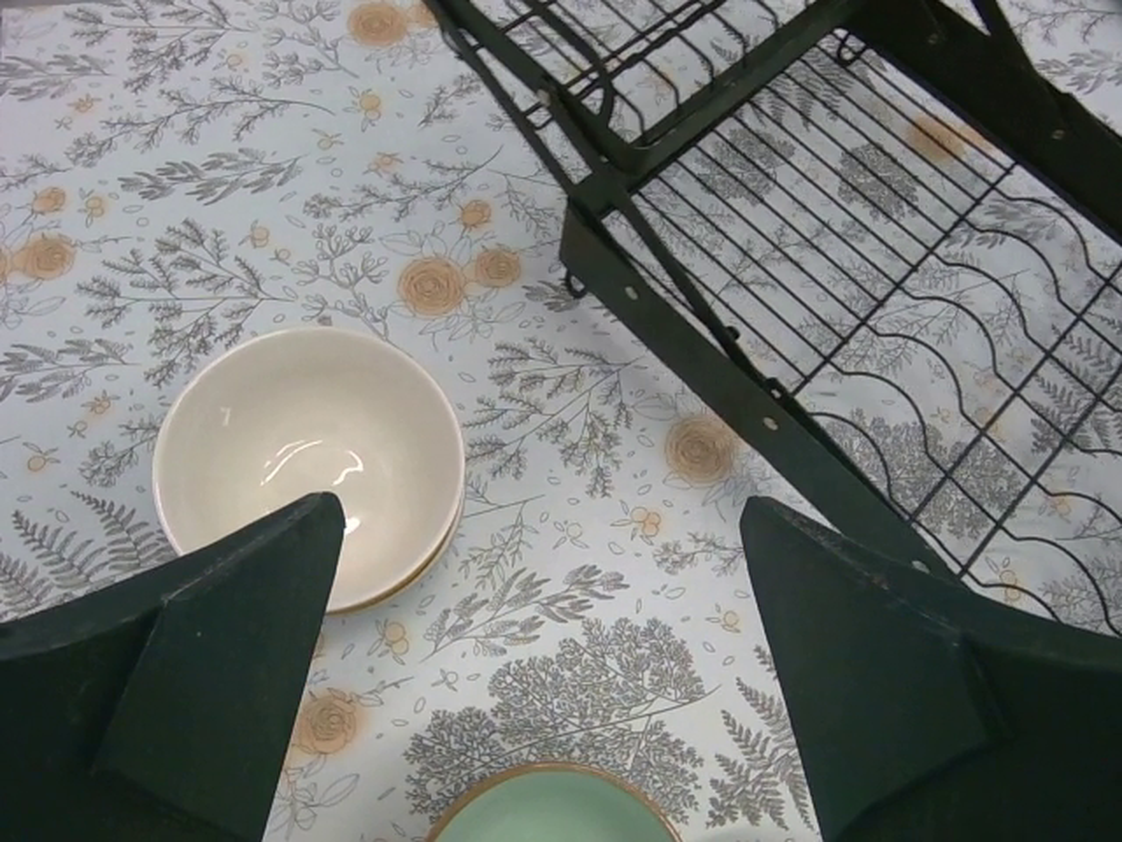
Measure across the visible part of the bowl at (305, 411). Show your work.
Real span ≈ 11.7 cm
Edges: (174, 404), (456, 515)
Span in the image = √((456 − 174)² + (515 − 404)²) = 303 px
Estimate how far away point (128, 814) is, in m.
0.08
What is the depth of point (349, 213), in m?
0.42
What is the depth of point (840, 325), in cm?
42.0
